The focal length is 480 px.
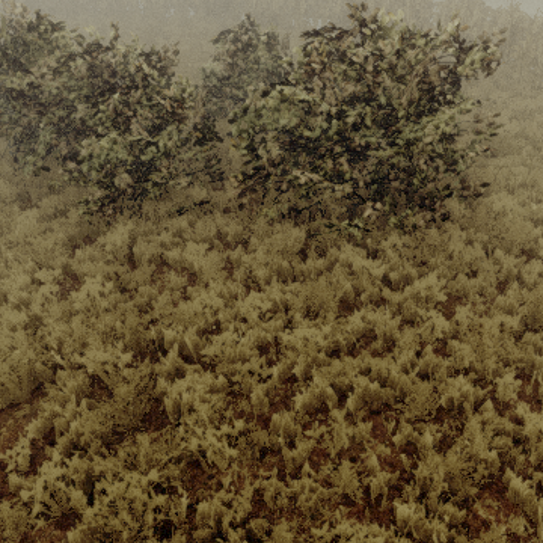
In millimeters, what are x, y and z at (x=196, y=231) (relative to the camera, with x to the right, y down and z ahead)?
(-1190, -698, 8148)

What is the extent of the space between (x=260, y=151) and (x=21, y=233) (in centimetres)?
401

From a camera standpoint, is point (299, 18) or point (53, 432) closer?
point (53, 432)

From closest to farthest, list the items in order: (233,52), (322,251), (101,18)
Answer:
1. (322,251)
2. (233,52)
3. (101,18)

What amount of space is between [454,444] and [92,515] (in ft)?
11.2

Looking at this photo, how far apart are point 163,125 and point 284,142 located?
2412 millimetres

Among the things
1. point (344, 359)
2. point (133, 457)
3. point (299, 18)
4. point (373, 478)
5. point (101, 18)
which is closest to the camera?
point (373, 478)

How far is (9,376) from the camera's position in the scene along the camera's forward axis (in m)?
5.93

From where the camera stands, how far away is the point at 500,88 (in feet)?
44.3

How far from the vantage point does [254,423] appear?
5244 mm

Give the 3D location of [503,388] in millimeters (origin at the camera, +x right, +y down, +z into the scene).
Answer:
(2647, 1318, 5438)

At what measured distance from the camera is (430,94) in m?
6.89

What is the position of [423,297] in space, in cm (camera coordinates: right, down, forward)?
(214, 36, 667)

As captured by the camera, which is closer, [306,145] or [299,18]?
[306,145]

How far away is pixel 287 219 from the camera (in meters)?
8.73

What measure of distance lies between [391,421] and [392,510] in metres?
0.94

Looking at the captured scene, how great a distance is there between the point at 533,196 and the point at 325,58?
15.3ft

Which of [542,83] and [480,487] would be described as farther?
[542,83]

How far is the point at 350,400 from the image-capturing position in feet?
17.9

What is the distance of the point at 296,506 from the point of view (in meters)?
4.97

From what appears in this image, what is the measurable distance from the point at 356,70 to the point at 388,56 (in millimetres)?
634

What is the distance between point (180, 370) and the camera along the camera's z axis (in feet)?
20.8

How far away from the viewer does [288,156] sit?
7794 mm
